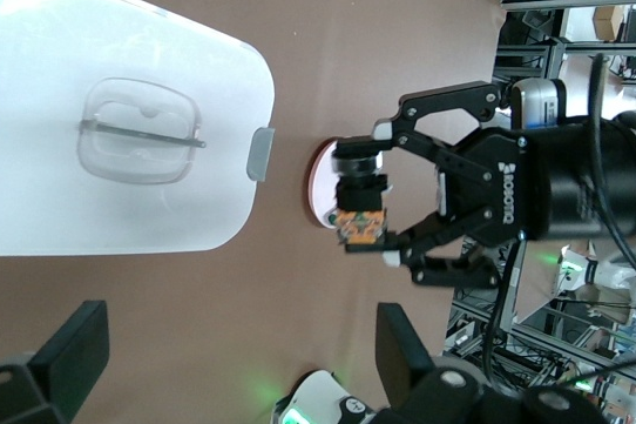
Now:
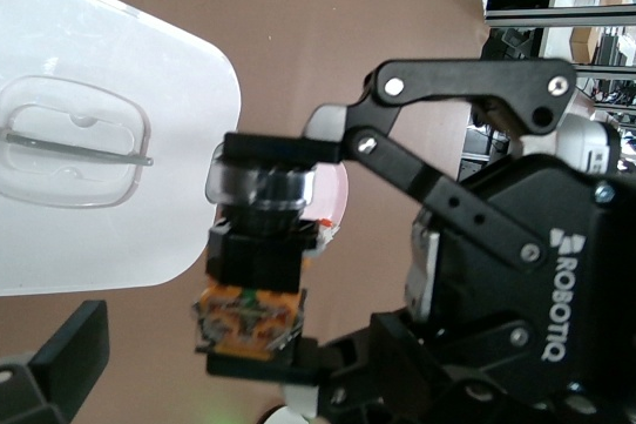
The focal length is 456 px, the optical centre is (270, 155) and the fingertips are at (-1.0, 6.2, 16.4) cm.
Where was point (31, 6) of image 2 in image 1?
[109, 23]
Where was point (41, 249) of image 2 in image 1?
[121, 217]
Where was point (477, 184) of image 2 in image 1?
[459, 147]
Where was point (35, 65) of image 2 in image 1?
[113, 69]
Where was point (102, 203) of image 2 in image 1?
[166, 180]
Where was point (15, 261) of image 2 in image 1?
[103, 226]
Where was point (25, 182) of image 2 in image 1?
[108, 163]
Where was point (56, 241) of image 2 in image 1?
[132, 210]
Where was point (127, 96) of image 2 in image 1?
[182, 91]
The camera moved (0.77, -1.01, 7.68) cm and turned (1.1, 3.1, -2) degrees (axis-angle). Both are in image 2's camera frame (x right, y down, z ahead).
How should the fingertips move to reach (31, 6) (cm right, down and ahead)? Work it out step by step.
Same point in image 1: (109, 23)
Lens distortion: small
Without the rotation = (109, 23) rotated by (-1.1, -3.1, 2) degrees = (86, 24)
Parallax in x = 86 - 31 = 55 px
Pixels from centre = 86 - 270 = -184 px
Depth = (focal length * move right - pixels from centre * move ahead) / parallax = (456 * 0.77 - (-184) * 7.68) / 55 = (351.12 - (-1413.12)) / 55 = 1764.24 / 55 = 32.1 cm
Right of the camera ~ -17.0 cm
Down from the camera ~ -10.6 cm
Offset = (right, down, depth) - fingertips = (-17.0, -10.6, 32.1) - (-1.0, 6.2, 16.4) = (-16.0, -16.8, 15.7) cm
Between the fingers? no
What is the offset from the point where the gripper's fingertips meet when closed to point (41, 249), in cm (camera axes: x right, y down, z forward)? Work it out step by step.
Same point in image 1: (121, 217)
Lens distortion: small
Without the rotation = (121, 217) rotated by (-1.1, -3.1, 2) degrees = (90, 221)
Parallax in x = 90 - 41 = 49 px
Pixels from centre = 90 - 270 = -180 px
Depth = (focal length * move right - pixels from centre * move ahead) / parallax = (456 * 0.77 - (-180) * 7.68) / 49 = (351.12 - (-1382.4)) / 49 = 1733.52 / 49 = 35.4 cm
Right of the camera = (x - centre x) * depth / focal length = (41 - 270) * 35.4 / 456 = -17.8 cm
Down from the camera = (y - centre y) * depth / focal length = (249 - 155) * 35.4 / 456 = 7.3 cm
Offset = (right, down, depth) - fingertips = (-17.8, 7.3, 35.4) - (-1.0, 6.2, 16.4) = (-16.8, 1.1, 19.0) cm
Between the fingers? no
